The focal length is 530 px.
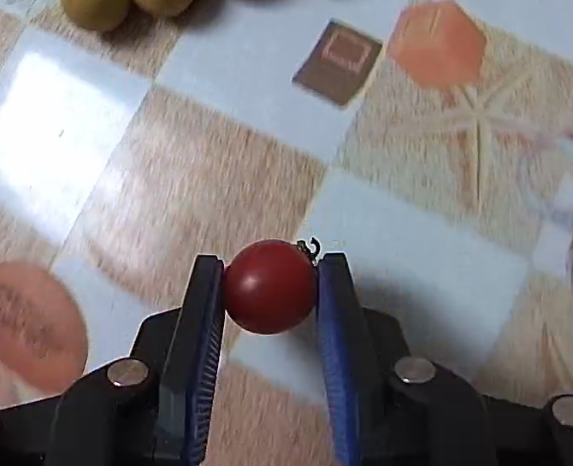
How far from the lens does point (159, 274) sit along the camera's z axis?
0.159 meters

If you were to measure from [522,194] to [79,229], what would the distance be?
139 millimetres

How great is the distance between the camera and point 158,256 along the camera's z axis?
15.9 cm

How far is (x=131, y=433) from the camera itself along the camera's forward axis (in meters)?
0.073

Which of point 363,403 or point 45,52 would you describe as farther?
point 45,52

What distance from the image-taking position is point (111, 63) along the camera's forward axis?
6.67 inches

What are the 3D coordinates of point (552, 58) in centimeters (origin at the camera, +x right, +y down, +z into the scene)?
(8.5, -5.2, 14.5)

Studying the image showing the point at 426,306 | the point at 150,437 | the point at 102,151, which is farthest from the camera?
the point at 102,151

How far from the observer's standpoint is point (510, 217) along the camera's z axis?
0.144 metres

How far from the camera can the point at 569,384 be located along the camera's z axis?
136 mm

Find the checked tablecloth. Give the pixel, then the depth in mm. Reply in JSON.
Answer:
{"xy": [195, 104], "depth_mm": 163}

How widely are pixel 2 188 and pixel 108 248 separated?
5.1cm

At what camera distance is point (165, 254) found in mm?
159

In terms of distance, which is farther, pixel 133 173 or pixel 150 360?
pixel 133 173

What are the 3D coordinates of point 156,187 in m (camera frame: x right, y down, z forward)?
(-0.041, -0.014, 0.162)

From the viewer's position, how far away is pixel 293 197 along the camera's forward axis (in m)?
0.155

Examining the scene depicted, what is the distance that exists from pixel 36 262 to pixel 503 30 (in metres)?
0.173

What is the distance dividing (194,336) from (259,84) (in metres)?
0.095
